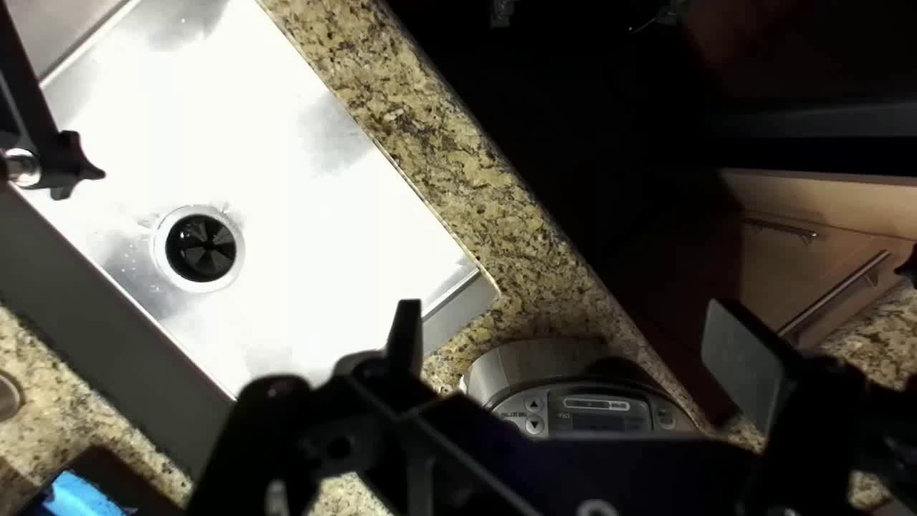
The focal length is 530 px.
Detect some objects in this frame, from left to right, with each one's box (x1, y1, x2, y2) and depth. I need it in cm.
stainless steel sink: [0, 0, 496, 434], 67.4 cm
black sink drain: [165, 214, 237, 282], 70.2 cm
silver rice cooker: [459, 338, 697, 439], 42.4 cm
wooden drawer cabinet: [605, 211, 913, 391], 78.4 cm
wooden drawer cabinet: [688, 168, 917, 240], 71.5 cm

